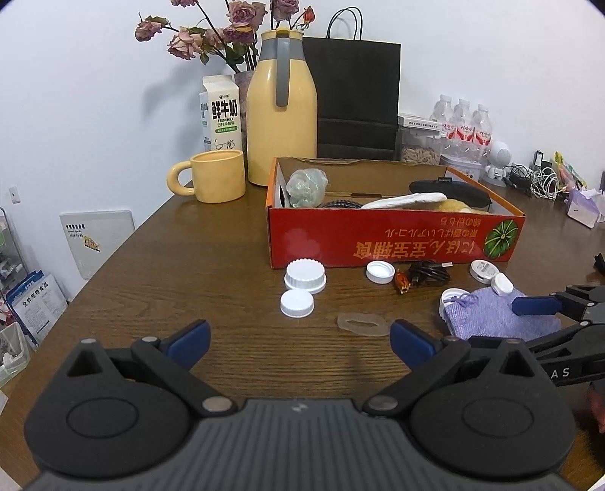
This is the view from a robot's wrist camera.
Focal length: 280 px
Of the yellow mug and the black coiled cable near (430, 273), the black coiled cable is less tall.
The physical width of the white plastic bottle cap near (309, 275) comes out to 4 centimetres.
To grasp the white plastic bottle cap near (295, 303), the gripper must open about 3 centimetres.
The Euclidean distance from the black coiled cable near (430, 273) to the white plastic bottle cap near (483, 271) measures 8 centimetres.
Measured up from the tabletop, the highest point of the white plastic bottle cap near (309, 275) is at 2 centimetres.
